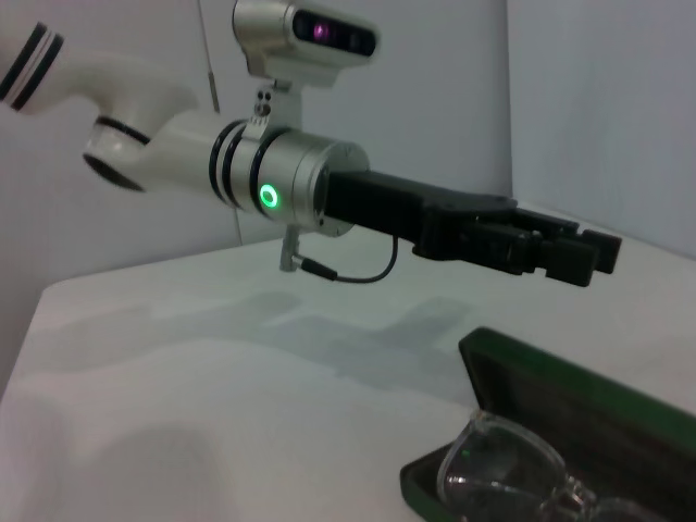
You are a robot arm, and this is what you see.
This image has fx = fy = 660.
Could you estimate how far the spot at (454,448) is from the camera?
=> About 35.8 centimetres
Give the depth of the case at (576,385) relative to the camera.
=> About 30.4 centimetres
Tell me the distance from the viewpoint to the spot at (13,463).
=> About 41.9 centimetres
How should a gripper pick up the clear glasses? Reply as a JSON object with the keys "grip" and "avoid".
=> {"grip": "hold the frame gently with light force", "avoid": "pressing on or scratching the lenses"}
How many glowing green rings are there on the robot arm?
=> Just one
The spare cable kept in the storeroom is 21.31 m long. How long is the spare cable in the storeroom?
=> The spare cable in the storeroom is 21.31 m long.
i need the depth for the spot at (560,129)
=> About 79.7 centimetres
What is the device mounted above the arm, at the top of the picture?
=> A camera
